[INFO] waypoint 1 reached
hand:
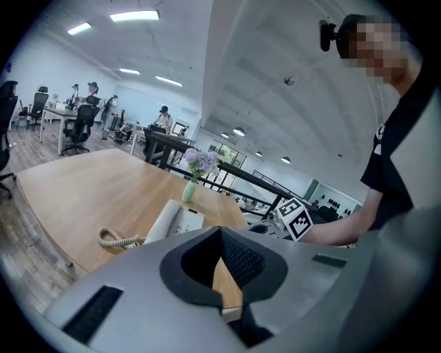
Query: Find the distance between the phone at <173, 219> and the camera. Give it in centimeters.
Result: 34 centimetres
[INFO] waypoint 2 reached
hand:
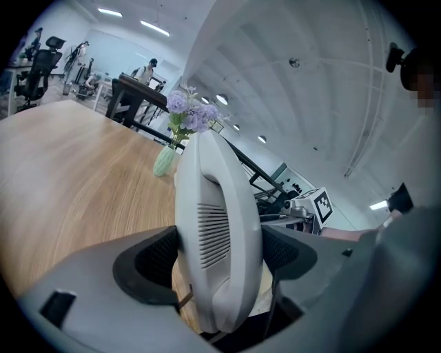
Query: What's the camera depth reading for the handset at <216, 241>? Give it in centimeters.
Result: 10 centimetres
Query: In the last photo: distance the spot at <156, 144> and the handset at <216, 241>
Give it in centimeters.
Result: 65 centimetres
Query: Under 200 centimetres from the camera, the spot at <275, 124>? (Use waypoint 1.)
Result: no
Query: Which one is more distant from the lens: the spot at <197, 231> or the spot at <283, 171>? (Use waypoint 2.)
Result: the spot at <283, 171>
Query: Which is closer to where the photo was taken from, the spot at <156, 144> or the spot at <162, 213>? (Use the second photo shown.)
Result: the spot at <162, 213>
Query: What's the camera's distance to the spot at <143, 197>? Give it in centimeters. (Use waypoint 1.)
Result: 42 centimetres
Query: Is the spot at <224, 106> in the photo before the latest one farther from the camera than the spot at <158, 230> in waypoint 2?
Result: yes
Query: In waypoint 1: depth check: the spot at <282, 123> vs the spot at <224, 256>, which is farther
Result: the spot at <282, 123>
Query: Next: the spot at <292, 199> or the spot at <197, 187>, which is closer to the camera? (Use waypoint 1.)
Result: the spot at <292, 199>
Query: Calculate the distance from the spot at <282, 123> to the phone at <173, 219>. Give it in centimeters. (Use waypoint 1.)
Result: 480 centimetres
